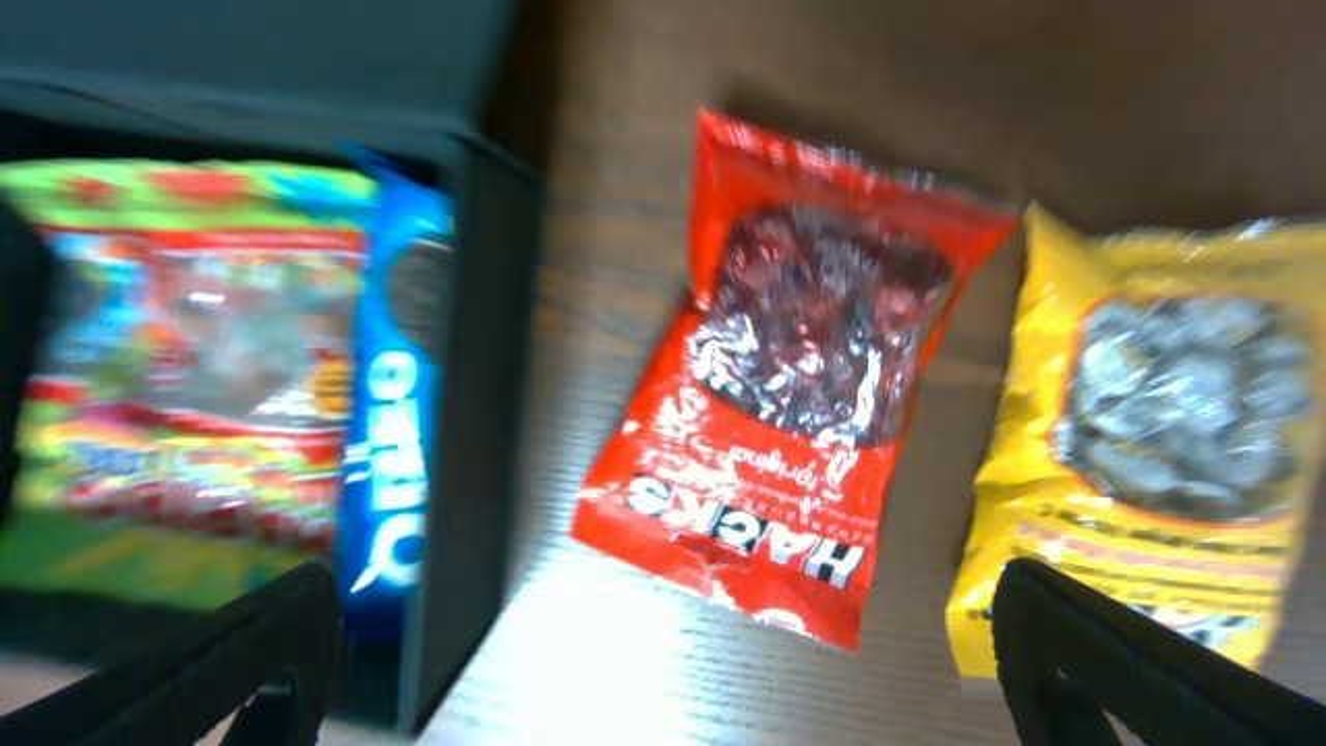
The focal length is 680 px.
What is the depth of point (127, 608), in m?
0.245
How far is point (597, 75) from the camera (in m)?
0.250
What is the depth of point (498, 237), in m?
0.217
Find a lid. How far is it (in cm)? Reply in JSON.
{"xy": [334, 59], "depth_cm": 18.3}
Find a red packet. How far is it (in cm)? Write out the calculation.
Location: (738, 477)
Edges: (714, 599), (859, 163)
Apparent size = sqrt((859 - 714)^2 + (599 - 163)^2) = 459 px
True size ≈ 16.3 cm
Depth = focal length * true size / apparent size = 680 * 16.3 / 459 = 24.1 cm
